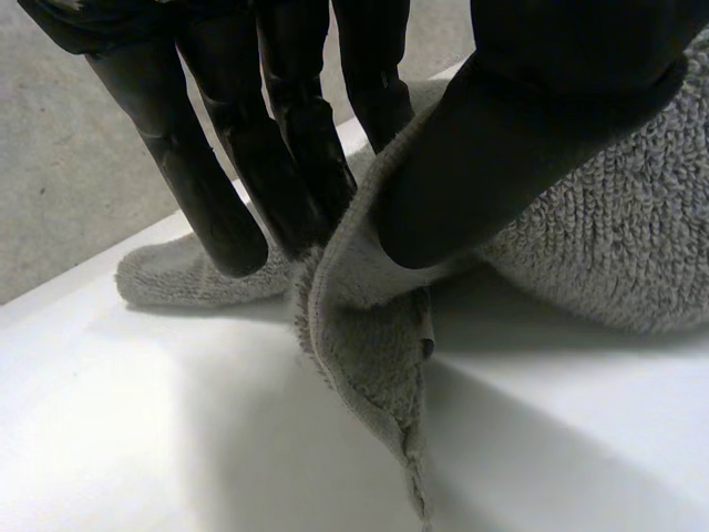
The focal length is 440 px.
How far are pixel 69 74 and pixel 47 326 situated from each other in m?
0.340

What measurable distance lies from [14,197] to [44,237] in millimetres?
56

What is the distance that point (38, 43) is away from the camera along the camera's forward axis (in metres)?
0.513

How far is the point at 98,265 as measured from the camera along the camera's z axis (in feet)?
1.717

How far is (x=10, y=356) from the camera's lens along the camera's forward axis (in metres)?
0.347

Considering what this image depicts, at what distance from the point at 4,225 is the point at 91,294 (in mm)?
220

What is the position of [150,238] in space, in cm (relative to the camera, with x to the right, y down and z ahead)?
(-26.9, -4.0, 56.6)

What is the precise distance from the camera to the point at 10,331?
0.410 metres

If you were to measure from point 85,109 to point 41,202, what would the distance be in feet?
0.429

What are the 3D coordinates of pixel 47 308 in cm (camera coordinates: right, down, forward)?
(-31.2, 3.9, 43.5)

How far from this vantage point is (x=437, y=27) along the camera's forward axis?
0.833m

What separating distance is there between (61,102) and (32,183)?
0.107m

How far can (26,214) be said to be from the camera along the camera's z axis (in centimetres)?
53.6

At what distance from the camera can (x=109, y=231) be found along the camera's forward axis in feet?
1.932

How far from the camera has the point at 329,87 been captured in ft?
2.397

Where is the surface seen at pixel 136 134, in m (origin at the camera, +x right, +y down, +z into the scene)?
(-0.297, -0.184, 0.587)

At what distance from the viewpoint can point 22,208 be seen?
20.97 inches

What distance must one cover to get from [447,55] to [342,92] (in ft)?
0.858
